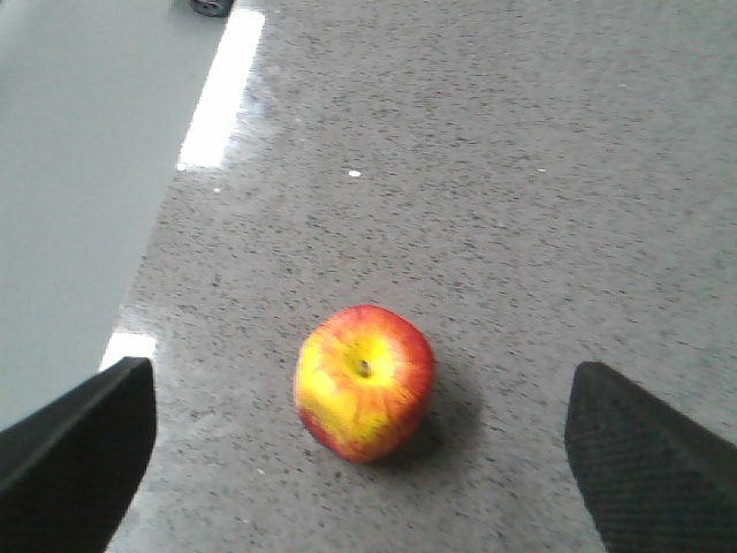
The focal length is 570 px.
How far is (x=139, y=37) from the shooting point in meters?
1.771

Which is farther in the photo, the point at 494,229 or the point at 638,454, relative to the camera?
the point at 494,229

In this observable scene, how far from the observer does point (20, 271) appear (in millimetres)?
1351

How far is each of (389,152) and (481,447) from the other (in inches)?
8.51

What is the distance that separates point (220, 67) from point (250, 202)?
0.141 metres

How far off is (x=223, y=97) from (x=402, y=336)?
272 millimetres

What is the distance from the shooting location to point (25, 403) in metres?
1.189

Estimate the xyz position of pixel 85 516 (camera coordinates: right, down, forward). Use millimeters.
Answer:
(-44, 40, 90)

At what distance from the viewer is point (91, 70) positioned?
5.566ft

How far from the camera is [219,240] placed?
380 mm

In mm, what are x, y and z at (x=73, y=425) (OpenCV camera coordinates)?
(-44, 25, 87)

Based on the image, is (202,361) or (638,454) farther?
(202,361)

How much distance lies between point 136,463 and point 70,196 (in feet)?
5.067

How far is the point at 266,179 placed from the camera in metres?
0.407

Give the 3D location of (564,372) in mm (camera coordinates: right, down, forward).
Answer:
(115, 66, 334)

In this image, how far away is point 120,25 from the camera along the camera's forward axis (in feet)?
5.901

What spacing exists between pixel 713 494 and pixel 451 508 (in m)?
0.246

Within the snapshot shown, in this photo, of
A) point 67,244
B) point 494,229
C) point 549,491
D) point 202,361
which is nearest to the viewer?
point 549,491

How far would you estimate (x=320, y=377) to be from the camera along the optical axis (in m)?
0.263

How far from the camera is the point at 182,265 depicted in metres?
0.370

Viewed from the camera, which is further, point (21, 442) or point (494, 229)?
point (494, 229)

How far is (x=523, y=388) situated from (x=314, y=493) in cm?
13.0

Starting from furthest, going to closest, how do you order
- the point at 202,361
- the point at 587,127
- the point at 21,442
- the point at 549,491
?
the point at 587,127 → the point at 202,361 → the point at 549,491 → the point at 21,442
